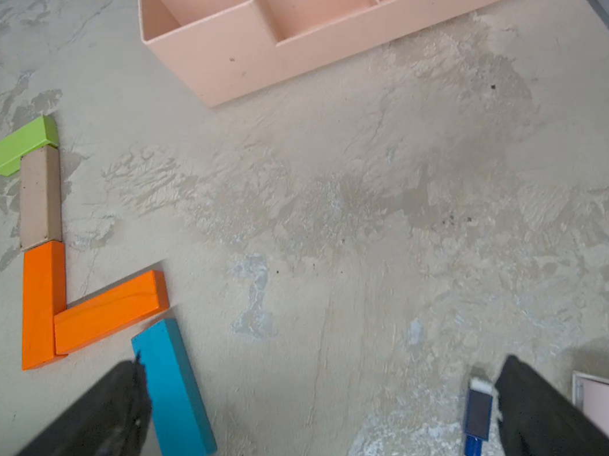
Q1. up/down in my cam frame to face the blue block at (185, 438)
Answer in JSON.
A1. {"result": "down"}

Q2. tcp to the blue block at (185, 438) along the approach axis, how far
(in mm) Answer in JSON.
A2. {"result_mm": 91}

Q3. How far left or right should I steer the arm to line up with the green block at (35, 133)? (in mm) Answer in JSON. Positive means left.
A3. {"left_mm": 279}

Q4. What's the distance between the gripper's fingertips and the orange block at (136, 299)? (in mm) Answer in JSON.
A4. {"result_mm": 247}

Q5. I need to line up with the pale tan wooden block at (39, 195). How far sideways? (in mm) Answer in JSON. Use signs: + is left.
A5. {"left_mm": 256}

